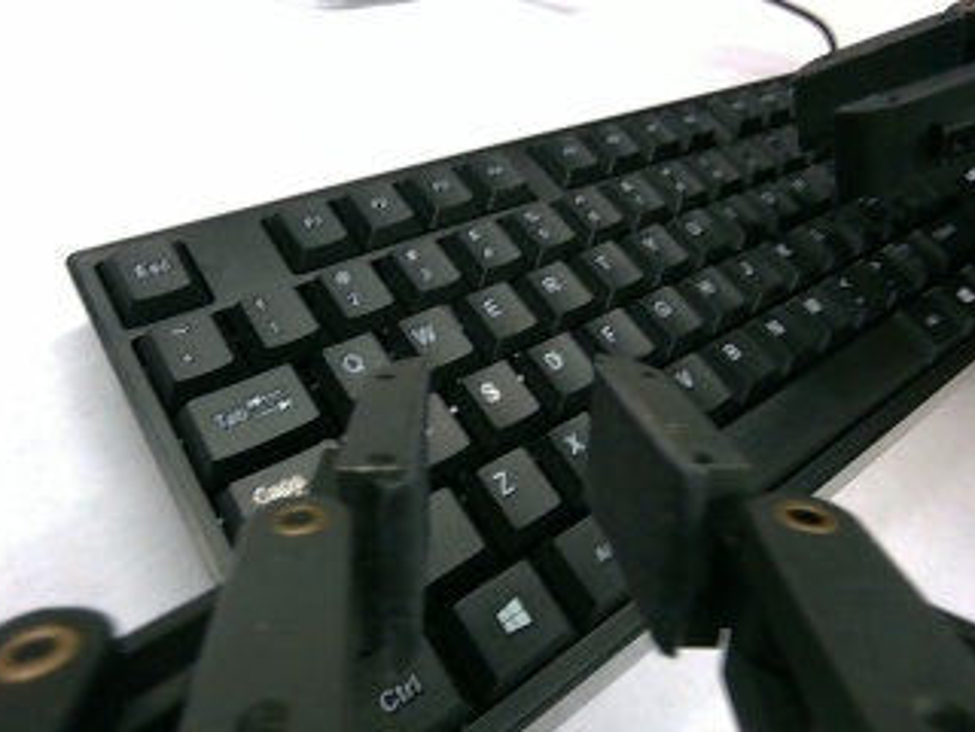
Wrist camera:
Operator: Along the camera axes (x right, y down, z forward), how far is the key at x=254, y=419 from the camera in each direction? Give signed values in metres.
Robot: (-0.039, 0.010, 0.128)
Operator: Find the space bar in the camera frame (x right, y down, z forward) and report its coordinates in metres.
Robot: (0.095, 0.009, 0.169)
